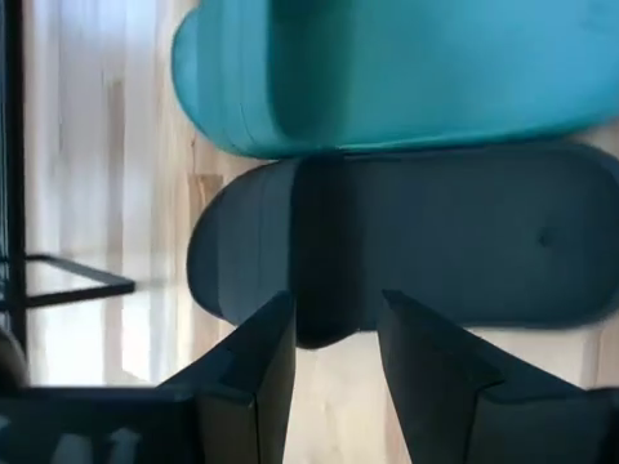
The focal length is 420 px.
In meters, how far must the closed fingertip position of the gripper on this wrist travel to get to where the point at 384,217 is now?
0.100

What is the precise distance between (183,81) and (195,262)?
0.118 metres

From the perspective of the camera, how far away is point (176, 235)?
0.334 meters

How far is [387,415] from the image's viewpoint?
0.230m

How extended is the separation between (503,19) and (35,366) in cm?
60.6

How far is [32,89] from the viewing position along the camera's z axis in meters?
0.484

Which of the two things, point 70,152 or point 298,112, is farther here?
point 70,152

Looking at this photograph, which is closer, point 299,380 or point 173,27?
point 299,380

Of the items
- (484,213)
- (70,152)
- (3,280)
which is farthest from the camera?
(3,280)

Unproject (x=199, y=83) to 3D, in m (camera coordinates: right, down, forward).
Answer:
(-0.062, -0.083, 0.232)

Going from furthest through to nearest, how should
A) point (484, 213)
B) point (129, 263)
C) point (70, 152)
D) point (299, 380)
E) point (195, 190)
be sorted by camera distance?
point (70, 152), point (129, 263), point (195, 190), point (299, 380), point (484, 213)

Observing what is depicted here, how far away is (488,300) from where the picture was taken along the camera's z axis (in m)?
0.176

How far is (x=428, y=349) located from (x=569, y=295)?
0.394 feet

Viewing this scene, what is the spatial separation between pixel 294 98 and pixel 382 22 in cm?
5.5

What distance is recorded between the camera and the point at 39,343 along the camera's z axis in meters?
0.505

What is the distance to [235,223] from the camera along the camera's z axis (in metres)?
0.222

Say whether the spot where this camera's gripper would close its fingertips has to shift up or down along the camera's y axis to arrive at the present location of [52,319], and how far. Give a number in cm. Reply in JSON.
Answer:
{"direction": "down", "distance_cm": 8.3}

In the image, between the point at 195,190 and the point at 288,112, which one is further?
the point at 195,190

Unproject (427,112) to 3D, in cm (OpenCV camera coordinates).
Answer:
(5.2, -5.3, 18.7)

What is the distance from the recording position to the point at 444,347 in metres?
0.071

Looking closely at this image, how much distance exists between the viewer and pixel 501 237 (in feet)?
0.575

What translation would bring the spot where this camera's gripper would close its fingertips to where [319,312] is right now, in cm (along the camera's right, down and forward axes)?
(-0.3, 1.8, 9.0)

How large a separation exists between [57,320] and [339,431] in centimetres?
38.2

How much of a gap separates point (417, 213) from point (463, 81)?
0.195ft

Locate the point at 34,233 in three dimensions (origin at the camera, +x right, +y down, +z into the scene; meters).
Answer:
(-0.337, 0.002, 0.500)

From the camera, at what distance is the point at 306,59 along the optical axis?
19.8 centimetres

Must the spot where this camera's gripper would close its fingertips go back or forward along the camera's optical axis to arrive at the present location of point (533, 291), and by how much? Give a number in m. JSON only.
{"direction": "forward", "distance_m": 0.058}
